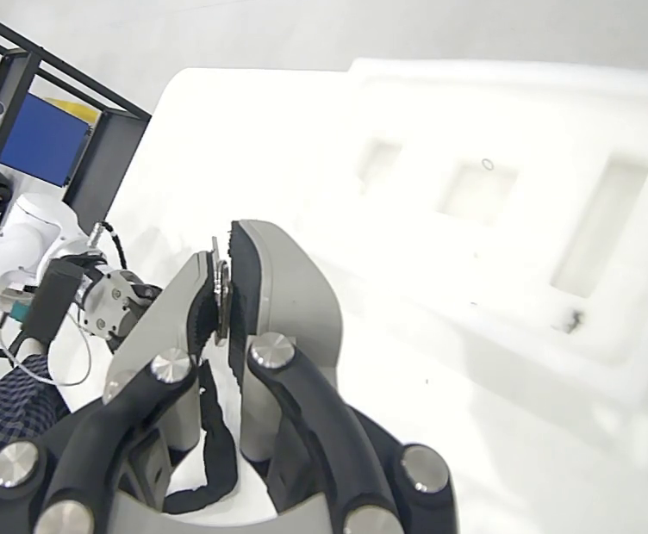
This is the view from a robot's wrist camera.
**Question:** nearer the camera? the small flat metal key at pixel (x=215, y=282) or the spot at pixel (x=576, y=27)
**Answer:** Closer: the small flat metal key at pixel (x=215, y=282)

**Question:** I need to know which is nearer the camera, the spot at pixel (x=209, y=220) or the spot at pixel (x=629, y=189).
**Answer:** Going with the spot at pixel (x=629, y=189).

**Question:** How long would a straight line from the spot at pixel (x=157, y=66) to the small flat metal key at pixel (x=215, y=282) be?
**Answer:** It's about 2164 mm.

